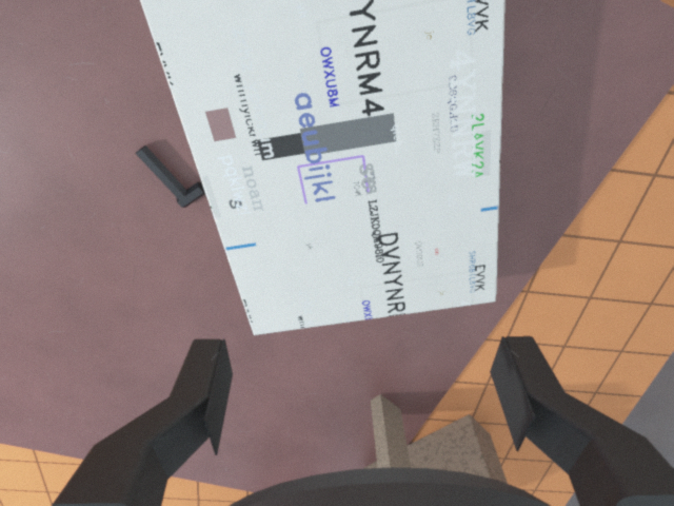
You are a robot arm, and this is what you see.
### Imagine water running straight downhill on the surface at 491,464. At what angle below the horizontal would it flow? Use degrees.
89 degrees.

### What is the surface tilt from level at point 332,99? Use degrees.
0 degrees.

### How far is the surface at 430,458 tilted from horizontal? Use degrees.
90 degrees.

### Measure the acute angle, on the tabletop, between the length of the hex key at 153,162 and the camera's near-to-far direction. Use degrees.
31 degrees.

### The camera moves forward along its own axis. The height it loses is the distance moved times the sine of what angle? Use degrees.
58 degrees.

